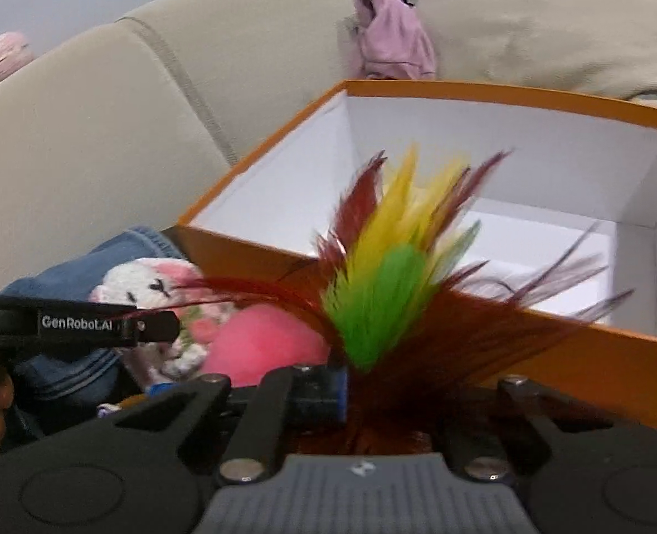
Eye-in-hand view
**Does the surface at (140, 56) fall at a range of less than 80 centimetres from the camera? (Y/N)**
Y

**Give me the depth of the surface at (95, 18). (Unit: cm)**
Approximately 47.8 centimetres

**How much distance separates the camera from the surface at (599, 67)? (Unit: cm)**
Approximately 38.1 centimetres

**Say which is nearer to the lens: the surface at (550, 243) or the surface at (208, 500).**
The surface at (208, 500)

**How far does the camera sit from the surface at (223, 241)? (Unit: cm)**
Approximately 23.2 centimetres

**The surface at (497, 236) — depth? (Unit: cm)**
Approximately 35.2 centimetres

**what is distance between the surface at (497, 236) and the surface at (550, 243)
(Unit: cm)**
Approximately 4.9 centimetres

